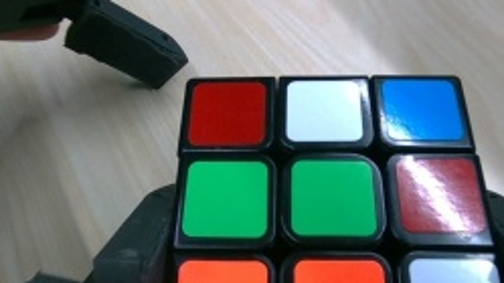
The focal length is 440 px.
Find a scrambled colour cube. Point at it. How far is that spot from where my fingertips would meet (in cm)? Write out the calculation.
Where the fingertips would meet: pixel (317, 209), depth ≈ 11.2 cm
Scrambled colour cube: pixel (330, 219), depth ≈ 6.9 cm
Forward = object depth - fingertip depth = 6.9 - 11.2 = -4.3 cm
Right of the fingertips ≈ -0.1 cm
Down from the fingertips ≈ -0.1 cm
Distance = √(forward² + right² + down²) = √((-4.3)² + (-0.1)² + (-0.1)²) = 4.3 cm
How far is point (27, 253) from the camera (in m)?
0.15
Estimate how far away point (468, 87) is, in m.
0.19
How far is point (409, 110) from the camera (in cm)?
7.7
